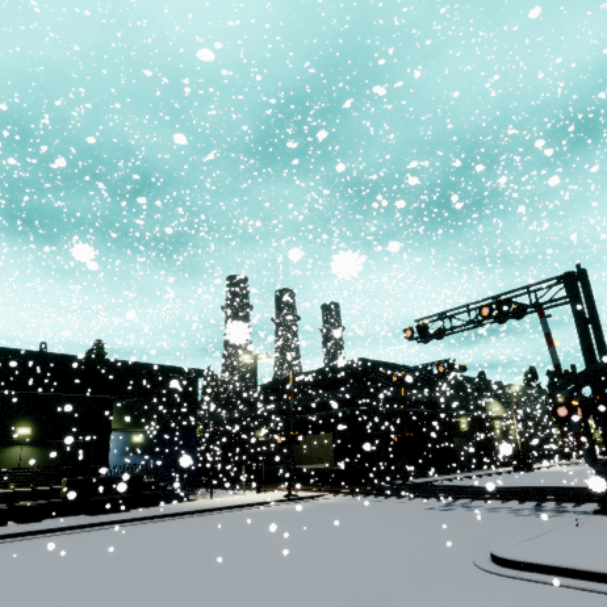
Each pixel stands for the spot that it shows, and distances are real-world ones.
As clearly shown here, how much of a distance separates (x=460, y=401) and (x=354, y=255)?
51655 millimetres

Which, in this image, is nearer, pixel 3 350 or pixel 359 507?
pixel 359 507

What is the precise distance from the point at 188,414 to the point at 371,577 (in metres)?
30.8

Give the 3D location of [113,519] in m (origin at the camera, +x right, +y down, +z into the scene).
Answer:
(-8.50, 9.78, 17.99)

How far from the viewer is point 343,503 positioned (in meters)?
22.6

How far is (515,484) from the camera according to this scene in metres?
30.1

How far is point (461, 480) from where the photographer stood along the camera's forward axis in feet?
119

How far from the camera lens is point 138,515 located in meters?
19.2

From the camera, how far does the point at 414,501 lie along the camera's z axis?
21.5 meters

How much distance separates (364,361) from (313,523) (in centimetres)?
2315

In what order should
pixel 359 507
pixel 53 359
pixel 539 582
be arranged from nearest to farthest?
pixel 539 582, pixel 359 507, pixel 53 359

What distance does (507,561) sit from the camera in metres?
8.72

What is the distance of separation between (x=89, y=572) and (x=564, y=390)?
54.2 ft

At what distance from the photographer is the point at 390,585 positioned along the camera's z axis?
8088mm

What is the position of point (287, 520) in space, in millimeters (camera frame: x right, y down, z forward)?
(-712, 9421, 17317)

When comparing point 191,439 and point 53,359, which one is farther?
point 191,439

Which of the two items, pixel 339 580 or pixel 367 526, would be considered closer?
pixel 339 580

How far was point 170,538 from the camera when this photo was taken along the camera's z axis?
47.6 feet

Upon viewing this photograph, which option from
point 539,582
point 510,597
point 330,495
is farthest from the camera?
point 330,495

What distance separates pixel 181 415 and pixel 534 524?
97.7ft

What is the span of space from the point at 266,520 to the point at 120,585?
9579 millimetres

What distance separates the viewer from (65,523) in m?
17.6

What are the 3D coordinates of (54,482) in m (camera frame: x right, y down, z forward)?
(-13.73, 10.02, 22.27)
